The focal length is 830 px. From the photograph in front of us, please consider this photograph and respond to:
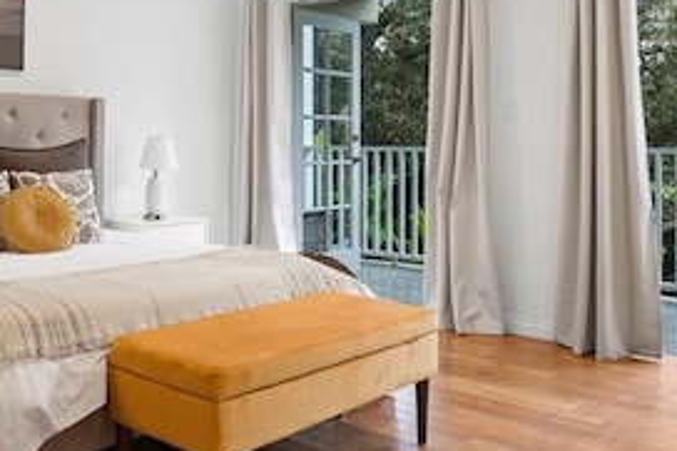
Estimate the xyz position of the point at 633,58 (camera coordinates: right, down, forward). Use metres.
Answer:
(1.39, -0.79, 3.82)

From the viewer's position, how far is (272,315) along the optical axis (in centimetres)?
273

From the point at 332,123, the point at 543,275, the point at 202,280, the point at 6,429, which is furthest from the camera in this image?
the point at 332,123

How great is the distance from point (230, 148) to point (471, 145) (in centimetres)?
192

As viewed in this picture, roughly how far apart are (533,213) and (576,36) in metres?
0.96

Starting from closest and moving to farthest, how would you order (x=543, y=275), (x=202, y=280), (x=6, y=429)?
(x=6, y=429)
(x=202, y=280)
(x=543, y=275)

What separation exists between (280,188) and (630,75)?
95.8 inches

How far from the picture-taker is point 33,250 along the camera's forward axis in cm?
349

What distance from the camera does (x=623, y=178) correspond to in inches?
153

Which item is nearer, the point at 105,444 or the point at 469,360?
the point at 105,444

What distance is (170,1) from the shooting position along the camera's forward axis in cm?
522

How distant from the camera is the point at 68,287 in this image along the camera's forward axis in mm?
2608

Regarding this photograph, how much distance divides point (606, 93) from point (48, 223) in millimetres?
2581

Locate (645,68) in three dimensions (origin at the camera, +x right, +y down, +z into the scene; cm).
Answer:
(216, -110, 569)

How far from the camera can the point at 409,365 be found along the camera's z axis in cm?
279

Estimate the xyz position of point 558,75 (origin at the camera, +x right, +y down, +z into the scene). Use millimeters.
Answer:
(1097, -746, 4050)

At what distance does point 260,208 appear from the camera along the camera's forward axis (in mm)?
5474

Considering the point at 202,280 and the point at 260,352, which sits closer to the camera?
the point at 260,352

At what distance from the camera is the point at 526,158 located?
4.37 m

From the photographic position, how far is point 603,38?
12.6 ft

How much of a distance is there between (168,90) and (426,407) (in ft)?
10.2

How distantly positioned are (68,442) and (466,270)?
8.39 feet

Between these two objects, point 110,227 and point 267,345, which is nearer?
point 267,345
